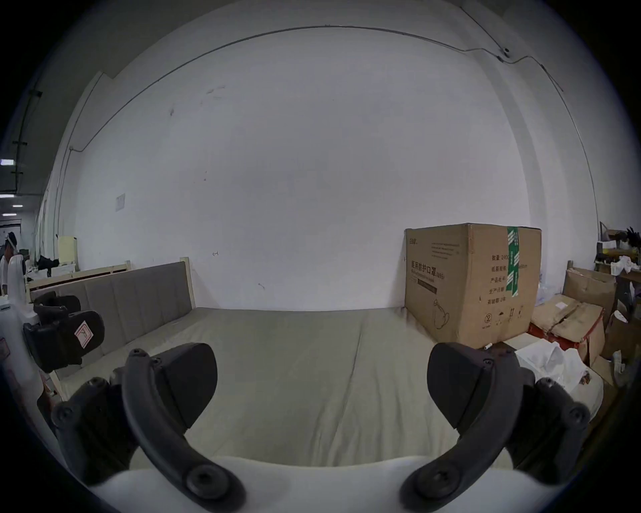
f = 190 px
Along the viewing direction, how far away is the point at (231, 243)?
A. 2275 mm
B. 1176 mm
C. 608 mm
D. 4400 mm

B.

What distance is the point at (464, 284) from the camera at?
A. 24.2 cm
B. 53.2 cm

B.

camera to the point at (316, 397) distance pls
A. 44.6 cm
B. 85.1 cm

A.

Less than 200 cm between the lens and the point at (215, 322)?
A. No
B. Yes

B.

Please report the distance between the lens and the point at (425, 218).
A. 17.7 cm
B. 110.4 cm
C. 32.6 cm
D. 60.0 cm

B.

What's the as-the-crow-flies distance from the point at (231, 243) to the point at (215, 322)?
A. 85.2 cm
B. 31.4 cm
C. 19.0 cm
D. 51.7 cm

D.

